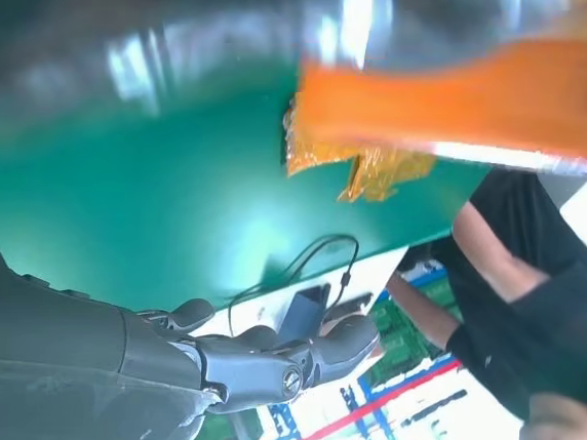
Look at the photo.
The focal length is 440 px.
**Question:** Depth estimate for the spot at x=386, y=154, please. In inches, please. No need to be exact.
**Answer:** approximately 24 inches

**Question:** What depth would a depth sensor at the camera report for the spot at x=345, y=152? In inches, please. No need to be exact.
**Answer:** approximately 22 inches

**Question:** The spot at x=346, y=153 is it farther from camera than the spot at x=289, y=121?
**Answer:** yes

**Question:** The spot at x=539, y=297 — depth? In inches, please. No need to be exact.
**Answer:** approximately 36 inches

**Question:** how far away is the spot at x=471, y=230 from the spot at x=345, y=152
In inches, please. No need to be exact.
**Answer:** approximately 20 inches

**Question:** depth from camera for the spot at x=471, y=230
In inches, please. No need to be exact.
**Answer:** approximately 38 inches

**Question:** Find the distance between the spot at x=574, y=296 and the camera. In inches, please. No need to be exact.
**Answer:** approximately 35 inches

